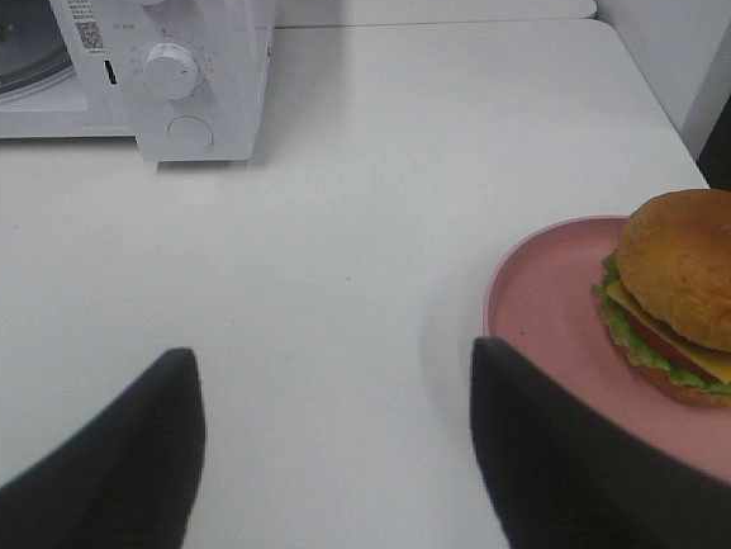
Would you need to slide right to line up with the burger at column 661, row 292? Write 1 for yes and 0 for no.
1
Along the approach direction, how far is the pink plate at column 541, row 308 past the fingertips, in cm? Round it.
Roughly 27 cm
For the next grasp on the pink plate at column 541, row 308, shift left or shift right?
Right
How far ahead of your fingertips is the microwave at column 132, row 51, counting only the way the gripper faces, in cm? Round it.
Roughly 37 cm
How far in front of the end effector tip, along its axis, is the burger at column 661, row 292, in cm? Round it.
Roughly 20 cm
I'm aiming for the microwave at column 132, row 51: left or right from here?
Left
